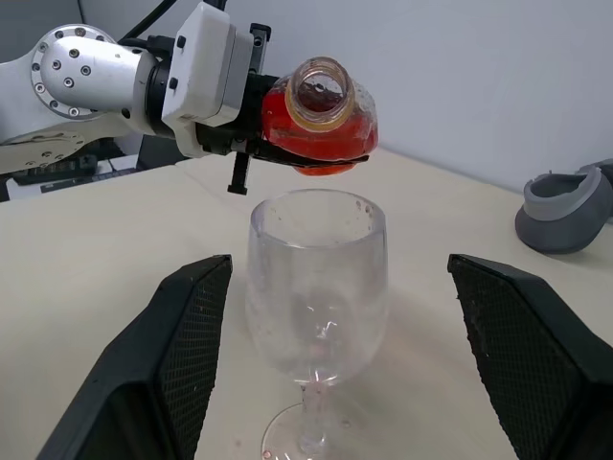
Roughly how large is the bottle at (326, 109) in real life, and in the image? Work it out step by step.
Real size ~ 5.9 cm
Opposite edges: (262, 109), (374, 109)
Apparent size = 374 - 262 = 112 px
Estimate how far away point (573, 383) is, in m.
0.059
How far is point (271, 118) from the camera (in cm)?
19.6
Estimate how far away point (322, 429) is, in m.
0.256
